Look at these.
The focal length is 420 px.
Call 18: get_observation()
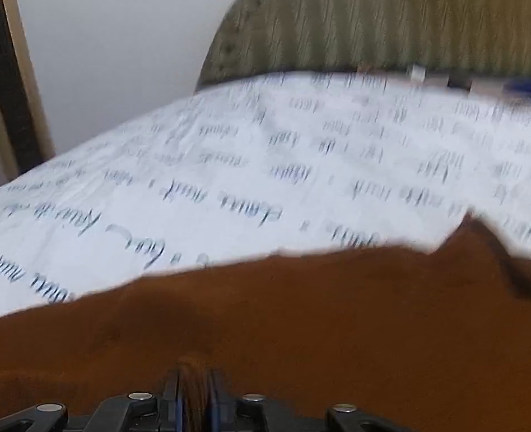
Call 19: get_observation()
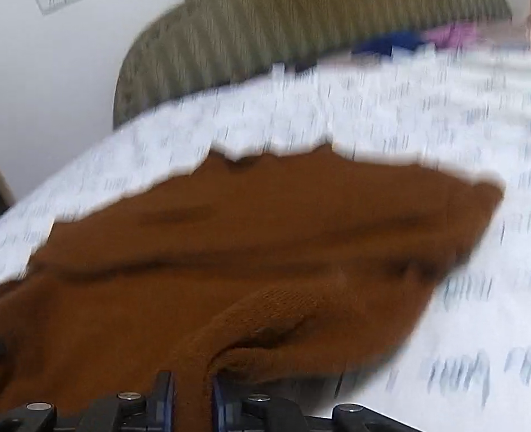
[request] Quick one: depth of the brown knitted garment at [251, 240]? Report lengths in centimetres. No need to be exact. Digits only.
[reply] 34
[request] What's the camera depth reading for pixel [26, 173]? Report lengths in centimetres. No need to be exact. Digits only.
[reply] 128
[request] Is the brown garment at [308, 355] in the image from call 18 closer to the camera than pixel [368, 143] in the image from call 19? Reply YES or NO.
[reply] YES
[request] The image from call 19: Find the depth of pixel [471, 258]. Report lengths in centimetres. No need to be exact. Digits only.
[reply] 27
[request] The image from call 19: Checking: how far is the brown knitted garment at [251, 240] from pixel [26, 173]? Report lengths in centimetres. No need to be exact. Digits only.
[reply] 125
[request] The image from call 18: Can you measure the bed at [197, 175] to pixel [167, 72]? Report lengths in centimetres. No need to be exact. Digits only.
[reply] 82
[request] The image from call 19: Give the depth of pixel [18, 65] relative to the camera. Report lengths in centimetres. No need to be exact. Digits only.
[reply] 116
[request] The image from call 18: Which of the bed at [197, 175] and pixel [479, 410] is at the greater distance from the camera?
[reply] bed at [197, 175]
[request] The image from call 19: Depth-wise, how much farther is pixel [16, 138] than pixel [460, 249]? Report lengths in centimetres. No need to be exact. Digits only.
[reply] 97
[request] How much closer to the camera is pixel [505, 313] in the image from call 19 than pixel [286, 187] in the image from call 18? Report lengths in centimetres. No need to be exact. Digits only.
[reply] 11
